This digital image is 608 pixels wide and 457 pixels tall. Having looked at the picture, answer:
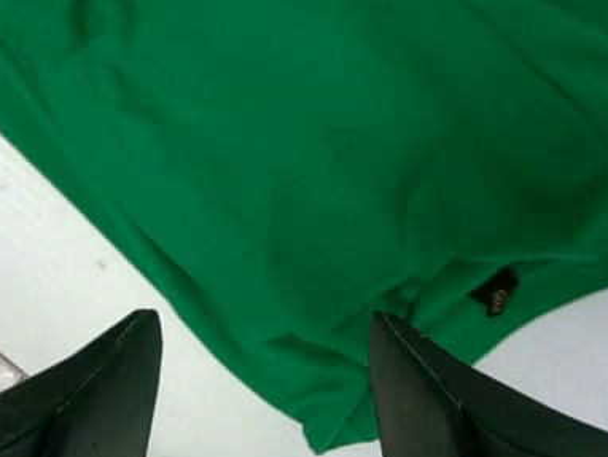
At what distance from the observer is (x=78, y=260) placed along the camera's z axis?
0.900 ft

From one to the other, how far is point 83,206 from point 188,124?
0.221 feet

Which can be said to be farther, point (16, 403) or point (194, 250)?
point (194, 250)

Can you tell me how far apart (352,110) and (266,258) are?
63 millimetres

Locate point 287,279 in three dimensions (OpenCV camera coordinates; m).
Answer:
(-0.007, 0.019, 0.234)

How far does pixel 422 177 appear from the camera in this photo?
0.214 meters

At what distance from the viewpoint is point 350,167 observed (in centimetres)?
21.8

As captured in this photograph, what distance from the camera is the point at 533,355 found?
0.259 metres

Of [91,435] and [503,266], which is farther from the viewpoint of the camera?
[503,266]

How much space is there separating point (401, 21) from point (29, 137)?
149mm

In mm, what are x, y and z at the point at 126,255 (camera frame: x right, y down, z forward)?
(-75, 12, 262)

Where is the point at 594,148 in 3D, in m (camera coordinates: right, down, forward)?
(0.080, -0.022, 0.178)

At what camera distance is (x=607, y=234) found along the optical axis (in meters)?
0.182

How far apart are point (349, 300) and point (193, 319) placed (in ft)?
0.234

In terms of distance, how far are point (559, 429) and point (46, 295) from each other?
25.9 cm

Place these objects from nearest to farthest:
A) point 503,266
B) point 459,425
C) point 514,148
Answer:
point 459,425
point 514,148
point 503,266

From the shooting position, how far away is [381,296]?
24.1 cm

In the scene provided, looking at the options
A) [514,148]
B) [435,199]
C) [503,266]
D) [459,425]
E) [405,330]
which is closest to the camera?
[459,425]

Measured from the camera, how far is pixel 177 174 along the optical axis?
0.224 meters

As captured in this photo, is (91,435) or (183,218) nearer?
(91,435)

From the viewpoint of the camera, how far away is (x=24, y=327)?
30.1 centimetres

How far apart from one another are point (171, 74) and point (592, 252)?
0.143 metres

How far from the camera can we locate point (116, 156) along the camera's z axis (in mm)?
224
